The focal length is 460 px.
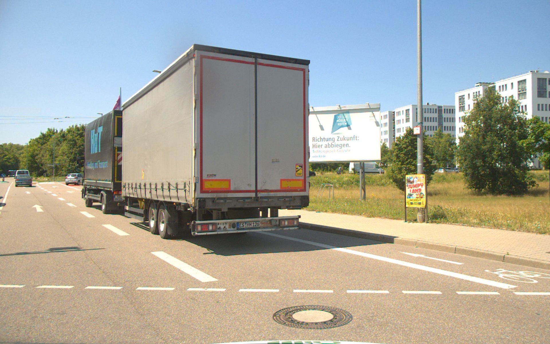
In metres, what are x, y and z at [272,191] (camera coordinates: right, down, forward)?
(-0.14, 0.40, 8.92)

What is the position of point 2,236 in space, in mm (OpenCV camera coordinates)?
(-7045, 1618, 11753)

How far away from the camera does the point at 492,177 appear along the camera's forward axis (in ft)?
197

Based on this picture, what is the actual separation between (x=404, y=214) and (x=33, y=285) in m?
10.2

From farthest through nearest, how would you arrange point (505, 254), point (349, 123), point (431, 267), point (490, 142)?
point (490, 142) > point (349, 123) > point (505, 254) > point (431, 267)

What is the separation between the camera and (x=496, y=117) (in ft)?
189

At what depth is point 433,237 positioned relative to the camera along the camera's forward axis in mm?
9992

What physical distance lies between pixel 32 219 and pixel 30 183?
42484 millimetres

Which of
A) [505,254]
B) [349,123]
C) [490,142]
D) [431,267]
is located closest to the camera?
[431,267]

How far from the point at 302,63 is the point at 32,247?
6.84m

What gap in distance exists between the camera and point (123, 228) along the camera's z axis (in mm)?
13409

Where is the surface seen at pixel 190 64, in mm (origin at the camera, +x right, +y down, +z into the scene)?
(-1653, -1861, 8592)

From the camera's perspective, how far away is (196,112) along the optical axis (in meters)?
8.56

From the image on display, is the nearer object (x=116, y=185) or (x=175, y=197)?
(x=175, y=197)

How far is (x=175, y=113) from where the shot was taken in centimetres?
980

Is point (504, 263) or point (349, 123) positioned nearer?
point (504, 263)

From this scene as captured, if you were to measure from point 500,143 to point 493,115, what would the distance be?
11.5 ft

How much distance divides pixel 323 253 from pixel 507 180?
187ft

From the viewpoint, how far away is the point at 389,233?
10.9m

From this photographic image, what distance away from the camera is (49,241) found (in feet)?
35.5

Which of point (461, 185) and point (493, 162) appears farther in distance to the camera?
point (461, 185)

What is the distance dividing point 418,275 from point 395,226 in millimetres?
5406

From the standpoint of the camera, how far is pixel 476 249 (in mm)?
8497
